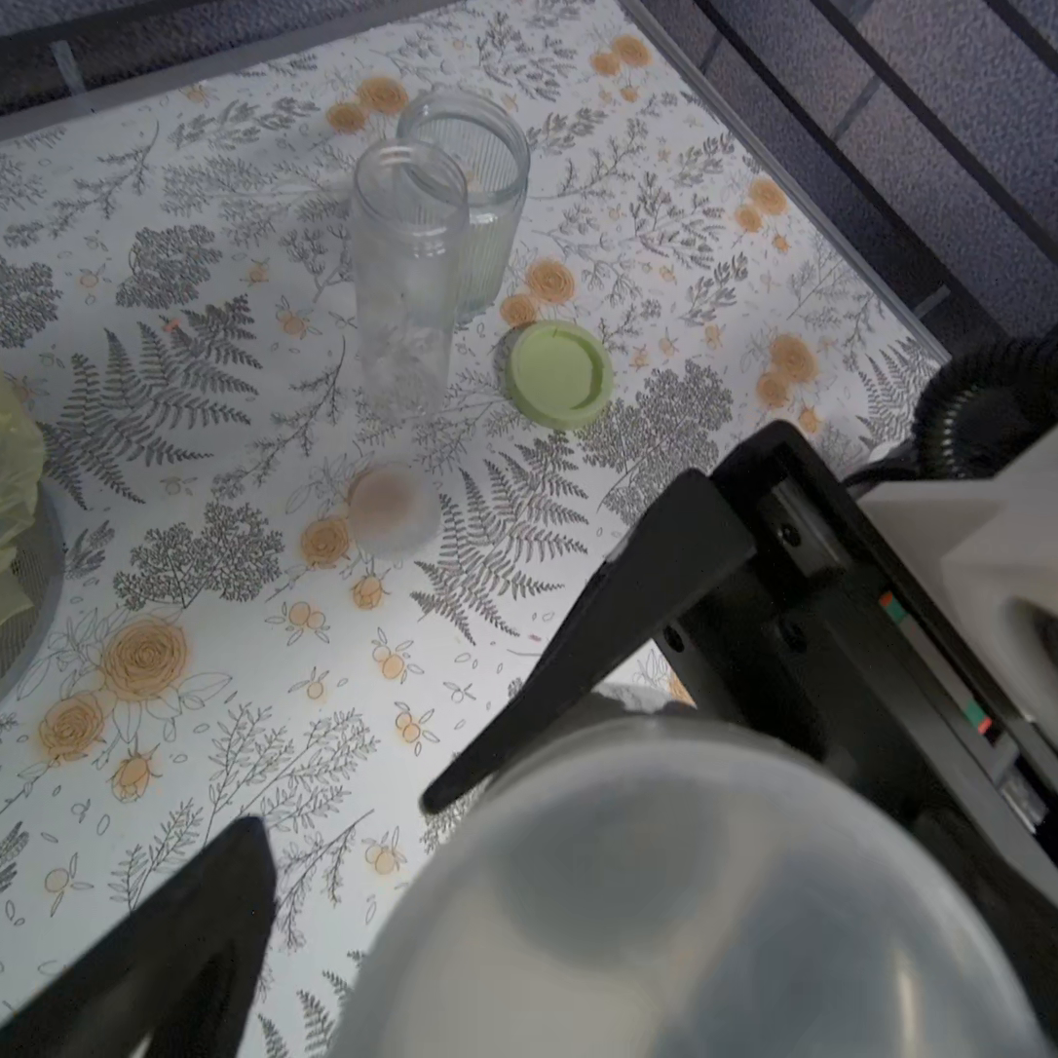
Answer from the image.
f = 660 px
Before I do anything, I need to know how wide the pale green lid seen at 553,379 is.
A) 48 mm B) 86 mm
B
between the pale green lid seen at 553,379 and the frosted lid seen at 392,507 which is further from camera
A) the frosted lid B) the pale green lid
B
